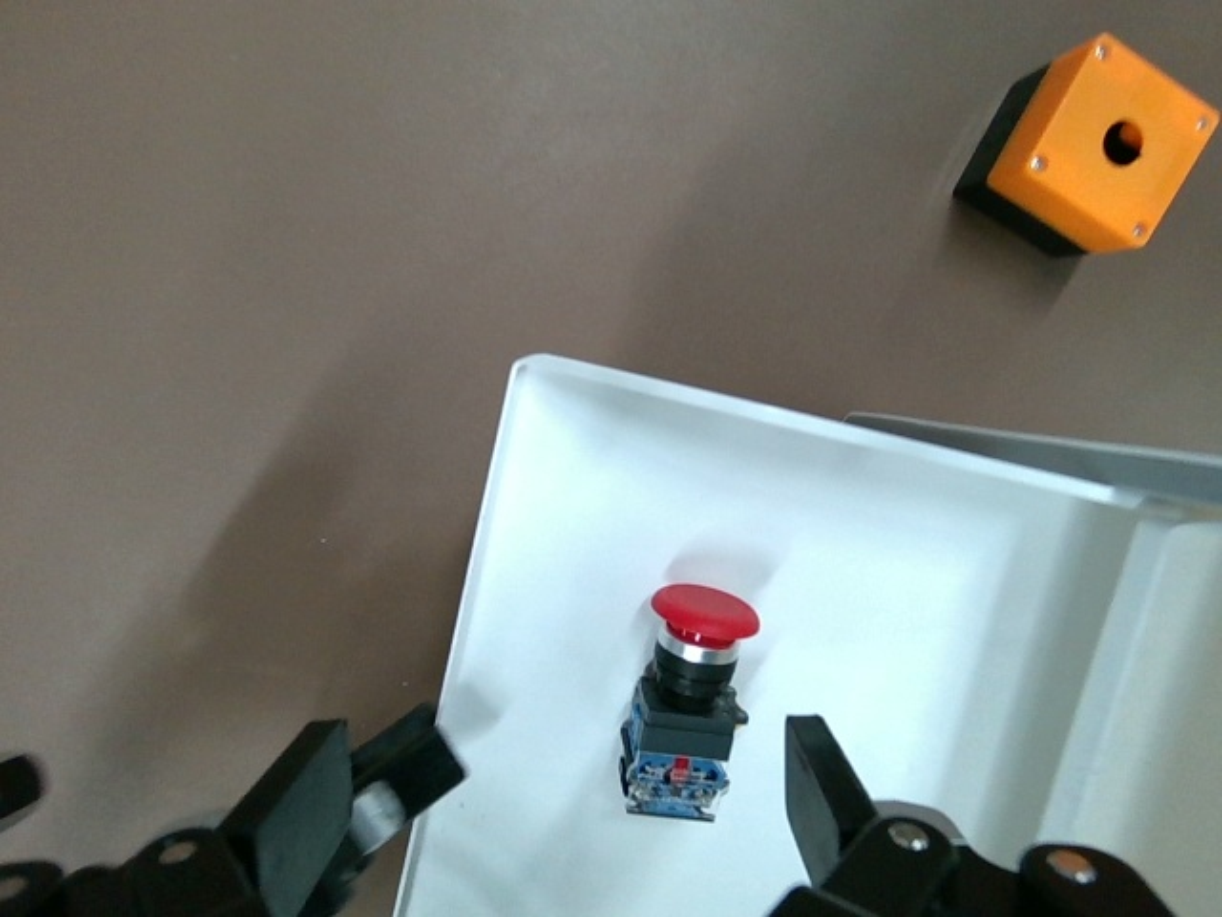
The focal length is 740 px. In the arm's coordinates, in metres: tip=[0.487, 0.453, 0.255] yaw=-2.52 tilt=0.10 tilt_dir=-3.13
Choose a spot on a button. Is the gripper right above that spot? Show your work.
Button: at (692, 698)
Where the gripper would land: (559, 571)
Error right in the picture ≈ 0.045 m
Error up in the picture ≈ -0.040 m
Picture right, in the arm's axes = (cos(yaw), sin(yaw)) = (cos(-2.52), sin(-2.52)) = (-0.813, -0.582)
Picture up, in the arm's axes = (-sin(yaw), cos(yaw)) = (0.582, -0.813)
Move = error right × picture right + error up × picture up = 0.045 × (-0.813, -0.582) + (-0.040) × (0.582, -0.813) = (-0.060, 0.006) m
New position = tip + move = (0.487, 0.453) + (-0.060, 0.006) = (0.427, 0.459) m
Distance to move = √((-0.060)² + 0.006²) = 0.060 m
Lined up (within 0.02 m)? 0.060 ≥ 0.02, so no
